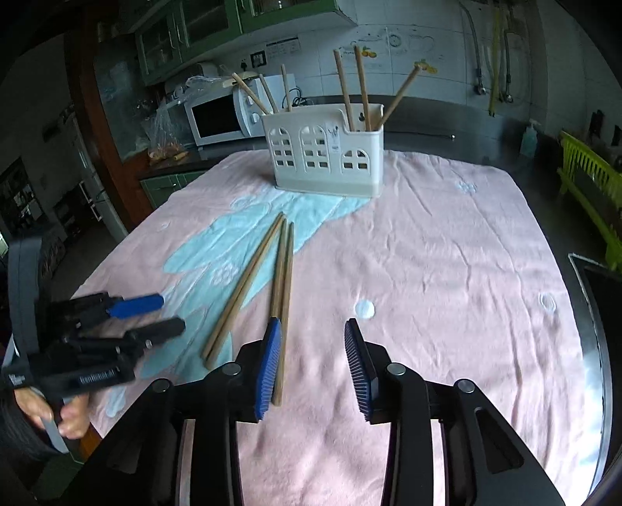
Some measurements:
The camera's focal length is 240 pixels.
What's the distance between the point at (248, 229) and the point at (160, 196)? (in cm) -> 103.7 cm.
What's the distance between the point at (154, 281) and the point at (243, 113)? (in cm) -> 75.6 cm.
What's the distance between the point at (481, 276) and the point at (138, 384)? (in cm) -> 39.6 cm.
